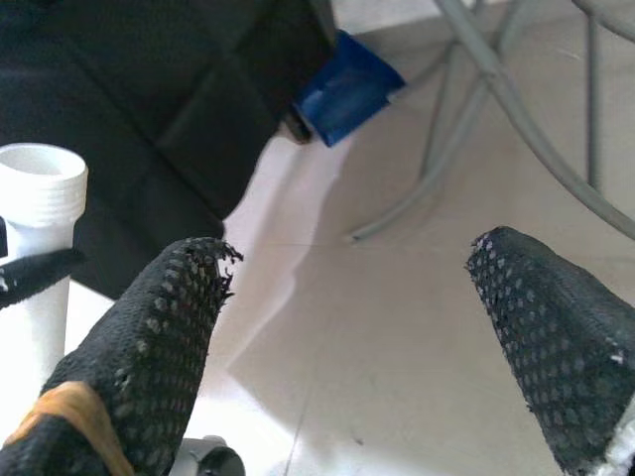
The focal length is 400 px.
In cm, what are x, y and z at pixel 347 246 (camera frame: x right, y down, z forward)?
(6.1, 2.3, 80.9)

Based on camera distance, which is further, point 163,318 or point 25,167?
point 25,167

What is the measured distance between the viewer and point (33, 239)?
24.9cm

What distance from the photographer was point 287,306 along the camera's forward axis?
2.607 ft

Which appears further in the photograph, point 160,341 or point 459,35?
point 459,35

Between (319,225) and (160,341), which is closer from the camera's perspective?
(160,341)

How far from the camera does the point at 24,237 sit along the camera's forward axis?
0.248 m

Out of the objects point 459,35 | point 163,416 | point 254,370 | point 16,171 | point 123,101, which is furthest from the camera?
point 254,370

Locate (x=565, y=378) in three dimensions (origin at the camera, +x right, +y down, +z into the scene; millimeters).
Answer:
(40, 23, 65)

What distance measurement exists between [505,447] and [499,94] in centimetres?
44.7

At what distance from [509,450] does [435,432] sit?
9.6cm

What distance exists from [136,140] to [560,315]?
613 mm

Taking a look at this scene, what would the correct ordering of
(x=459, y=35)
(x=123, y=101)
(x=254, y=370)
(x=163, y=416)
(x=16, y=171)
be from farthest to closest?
(x=254, y=370)
(x=123, y=101)
(x=459, y=35)
(x=16, y=171)
(x=163, y=416)

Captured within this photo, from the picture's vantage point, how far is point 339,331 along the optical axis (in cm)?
72.7

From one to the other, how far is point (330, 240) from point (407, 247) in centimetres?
15.8

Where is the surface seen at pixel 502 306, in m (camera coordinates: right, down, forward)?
(0.038, 0.015, 0.083)

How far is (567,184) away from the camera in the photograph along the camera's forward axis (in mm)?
491

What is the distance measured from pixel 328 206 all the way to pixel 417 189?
0.885 feet

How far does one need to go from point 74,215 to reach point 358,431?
0.528 metres

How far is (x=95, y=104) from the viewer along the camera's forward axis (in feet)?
1.724

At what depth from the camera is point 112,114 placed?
0.545 meters

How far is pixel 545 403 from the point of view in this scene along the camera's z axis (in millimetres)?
70

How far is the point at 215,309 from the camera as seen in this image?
0.088m
